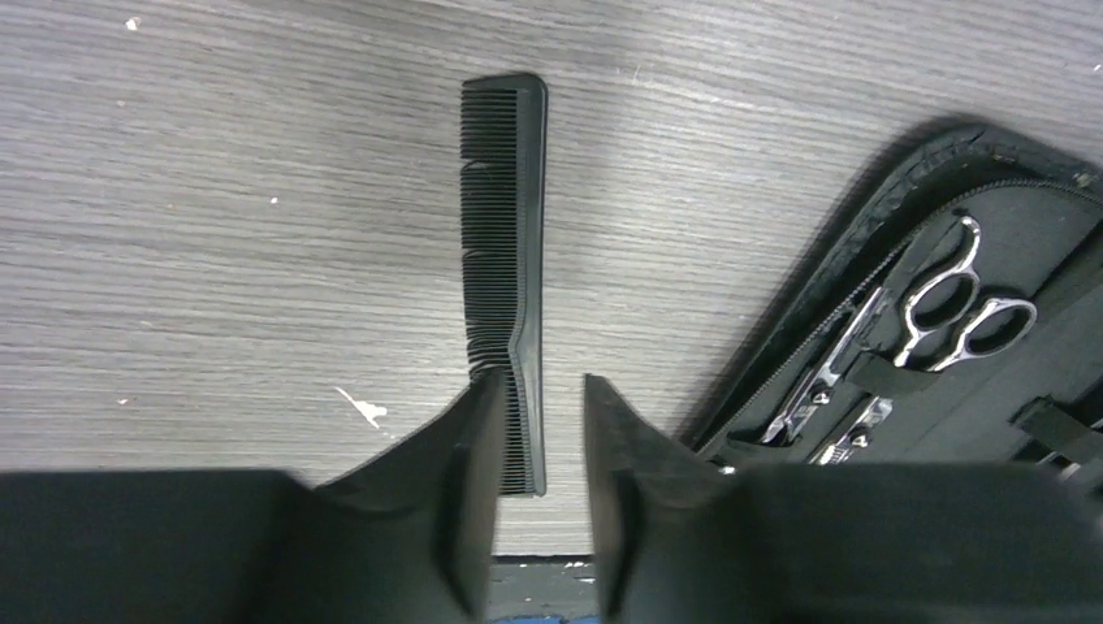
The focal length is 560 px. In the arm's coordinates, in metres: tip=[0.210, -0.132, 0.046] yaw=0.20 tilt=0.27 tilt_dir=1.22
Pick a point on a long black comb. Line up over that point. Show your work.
Long black comb: pixel (504, 109)
Spot straight below the gripper: (524, 304)
Gap right in the image: about -0.004 m
Gap up in the image: about 0.061 m
Image right, in the arm's axes = (cos(yaw), sin(yaw)) = (cos(0.20), sin(0.20)) = (0.980, 0.199)
Image up, in the arm's axes = (-sin(yaw), cos(yaw)) = (-0.199, 0.980)
Move = gap right * image right + gap up * image up = -0.004 * (0.980, 0.199) + 0.061 * (-0.199, 0.980) = (-0.016, 0.059) m
Goal = tip + move = (0.210, -0.132) + (-0.016, 0.059) = (0.194, -0.073) m
Length of the move = sqrt((-0.016)^2 + 0.059^2) = 0.061 m
Lined up already (within 0.02 m)? 0.061 >= 0.02, so no
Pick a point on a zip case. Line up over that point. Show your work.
Zip case: pixel (925, 360)
Spot straight below the gripper: (524, 304)
Gap right in the image: about 0.150 m
Gap up in the image: about -0.035 m
Image right, in the arm's axes = (cos(yaw), sin(yaw)) = (cos(0.20), sin(0.20)) = (0.980, 0.199)
Image up, in the arm's axes = (-sin(yaw), cos(yaw)) = (-0.199, 0.980)
Move = gap right * image right + gap up * image up = 0.150 * (0.980, 0.199) + (-0.035) * (-0.199, 0.980) = (0.154, -0.004) m
Goal = tip + move = (0.210, -0.132) + (0.154, -0.004) = (0.364, -0.136) m
Length of the move = sqrt(0.154^2 + (-0.004)^2) = 0.154 m
Lined up already (within 0.02 m)? 0.154 >= 0.02, so no
